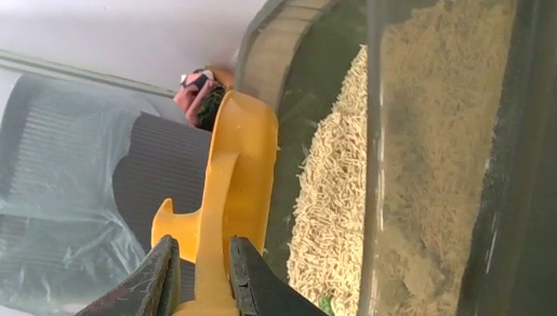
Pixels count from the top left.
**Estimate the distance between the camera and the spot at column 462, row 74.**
approximately 7.1 in

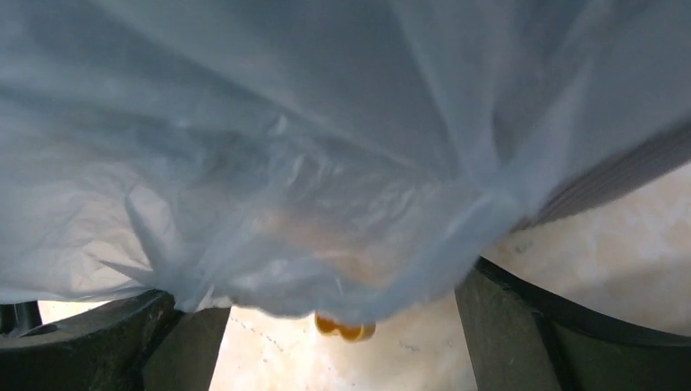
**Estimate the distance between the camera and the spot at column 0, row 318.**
approximately 11.5 in

